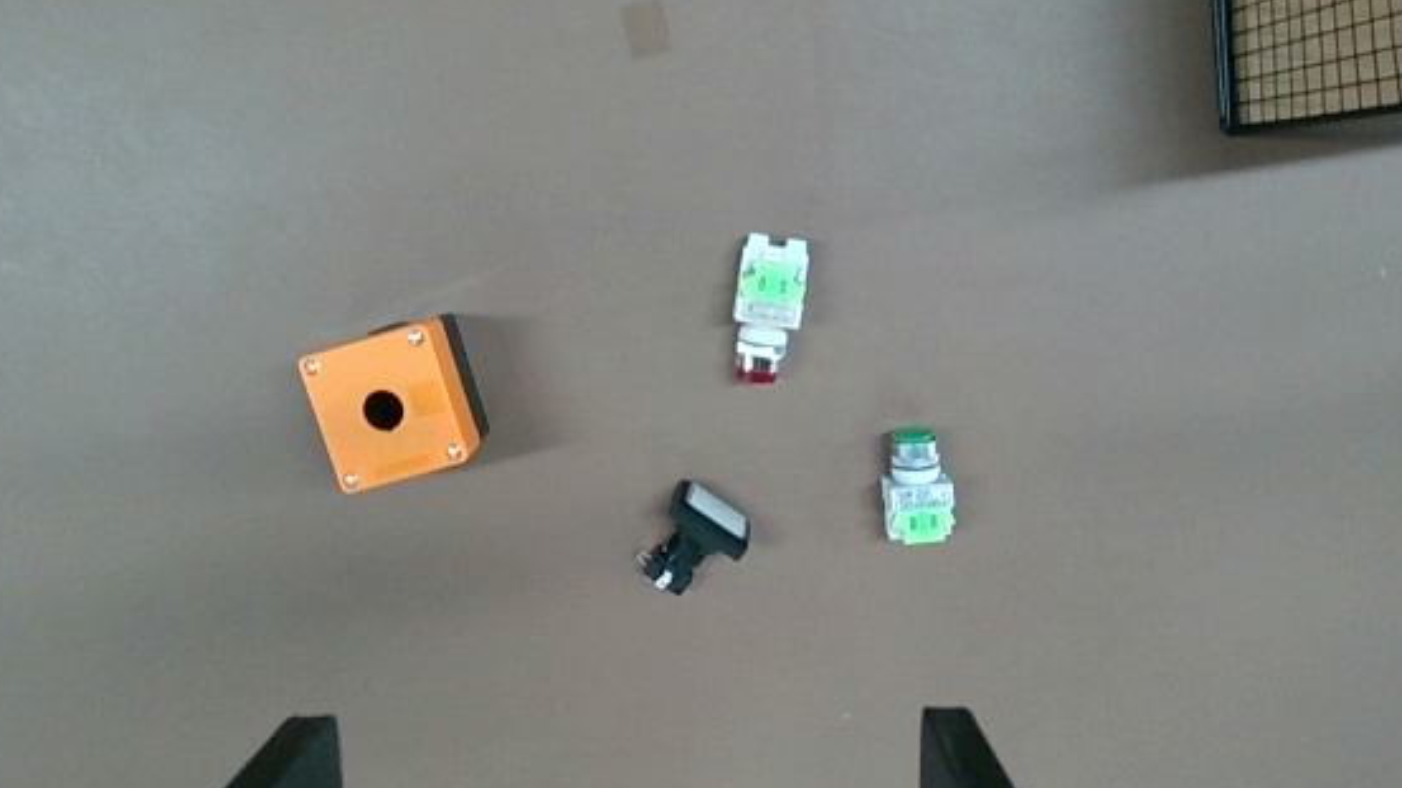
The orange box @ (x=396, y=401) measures 8 centimetres across.
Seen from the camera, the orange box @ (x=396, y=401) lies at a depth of 53 centimetres.
